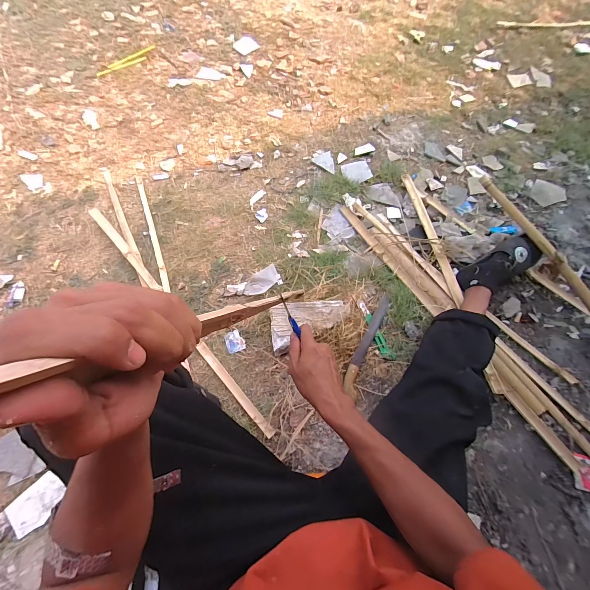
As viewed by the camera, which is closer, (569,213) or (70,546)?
(70,546)

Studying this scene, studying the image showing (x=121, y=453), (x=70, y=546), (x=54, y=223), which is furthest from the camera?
(x=54, y=223)

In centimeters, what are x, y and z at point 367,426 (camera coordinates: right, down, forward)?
(9.9, 17.9, 40.2)

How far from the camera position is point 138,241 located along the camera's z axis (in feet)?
3.243

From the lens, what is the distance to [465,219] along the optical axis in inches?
41.36

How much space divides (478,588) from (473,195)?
1178mm

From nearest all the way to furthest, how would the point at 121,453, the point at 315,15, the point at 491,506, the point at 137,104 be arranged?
1. the point at 121,453
2. the point at 491,506
3. the point at 137,104
4. the point at 315,15

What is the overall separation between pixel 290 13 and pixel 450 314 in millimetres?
1937

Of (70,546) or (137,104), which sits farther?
(137,104)

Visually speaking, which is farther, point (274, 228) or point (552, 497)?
point (274, 228)

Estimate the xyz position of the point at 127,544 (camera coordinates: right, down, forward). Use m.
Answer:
(-0.148, 0.220, 0.259)

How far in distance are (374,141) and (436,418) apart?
1124 mm

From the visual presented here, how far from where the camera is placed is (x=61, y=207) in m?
1.065

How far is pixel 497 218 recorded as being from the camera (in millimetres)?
1051

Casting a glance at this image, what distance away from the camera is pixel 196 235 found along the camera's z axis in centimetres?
100.6

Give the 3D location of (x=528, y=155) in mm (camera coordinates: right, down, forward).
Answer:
(989, -591, 1245)

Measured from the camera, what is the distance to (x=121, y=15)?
156.0cm

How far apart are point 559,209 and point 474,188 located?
30.2 centimetres

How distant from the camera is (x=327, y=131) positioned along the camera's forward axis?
1277 millimetres

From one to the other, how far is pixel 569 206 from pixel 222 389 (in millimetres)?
1373

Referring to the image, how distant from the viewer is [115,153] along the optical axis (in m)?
1.187

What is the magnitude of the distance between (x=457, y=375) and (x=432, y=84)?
1545 mm

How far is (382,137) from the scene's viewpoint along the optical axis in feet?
4.100
